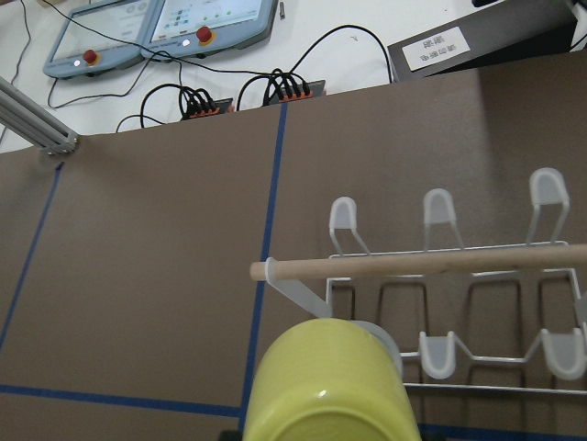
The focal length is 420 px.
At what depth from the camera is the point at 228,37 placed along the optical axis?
0.818 m

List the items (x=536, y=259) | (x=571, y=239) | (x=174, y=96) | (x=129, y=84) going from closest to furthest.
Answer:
1. (x=536, y=259)
2. (x=571, y=239)
3. (x=174, y=96)
4. (x=129, y=84)

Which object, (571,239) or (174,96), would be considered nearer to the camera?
(571,239)

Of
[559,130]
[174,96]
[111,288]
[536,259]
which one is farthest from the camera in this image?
[174,96]

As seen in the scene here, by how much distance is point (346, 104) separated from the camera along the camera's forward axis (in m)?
0.558

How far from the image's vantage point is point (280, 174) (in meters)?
0.549

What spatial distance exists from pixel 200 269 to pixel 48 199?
1.108 ft

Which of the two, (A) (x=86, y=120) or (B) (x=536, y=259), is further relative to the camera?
(A) (x=86, y=120)

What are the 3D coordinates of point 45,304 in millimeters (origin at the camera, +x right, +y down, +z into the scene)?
(-352, 120, 597)

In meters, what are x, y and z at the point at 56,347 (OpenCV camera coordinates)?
(-0.315, 0.170, 0.559)

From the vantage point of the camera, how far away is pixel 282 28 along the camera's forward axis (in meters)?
0.817

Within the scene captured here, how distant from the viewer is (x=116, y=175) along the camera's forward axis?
65.6 cm

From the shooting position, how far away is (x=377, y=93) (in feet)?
1.798

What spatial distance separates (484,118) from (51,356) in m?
0.615

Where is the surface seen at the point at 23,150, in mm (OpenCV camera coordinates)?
(-493, -125, 769)

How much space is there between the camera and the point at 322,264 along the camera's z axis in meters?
0.287

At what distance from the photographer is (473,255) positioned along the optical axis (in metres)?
0.254

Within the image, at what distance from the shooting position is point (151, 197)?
61.1cm

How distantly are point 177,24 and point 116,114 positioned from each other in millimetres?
230

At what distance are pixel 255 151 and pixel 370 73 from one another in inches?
10.24

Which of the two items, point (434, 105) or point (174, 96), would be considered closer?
point (434, 105)

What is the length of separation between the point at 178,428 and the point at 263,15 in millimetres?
712

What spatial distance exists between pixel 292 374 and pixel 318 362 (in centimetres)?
1.0
